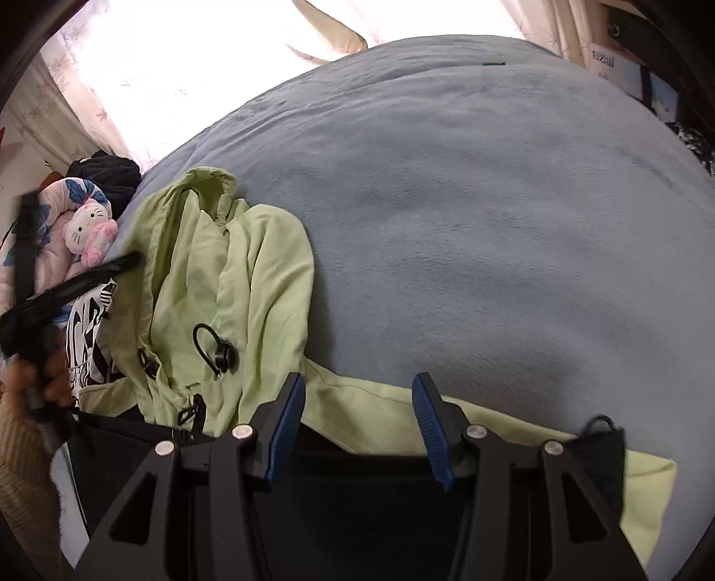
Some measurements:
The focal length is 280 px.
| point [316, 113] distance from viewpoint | 33.9 centimetres. |
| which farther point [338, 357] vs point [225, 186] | Point [225, 186]. |
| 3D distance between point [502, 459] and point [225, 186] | 33.0 centimetres. |
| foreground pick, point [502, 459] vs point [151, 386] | Point [502, 459]. |
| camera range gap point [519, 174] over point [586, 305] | 5.5 centimetres. |
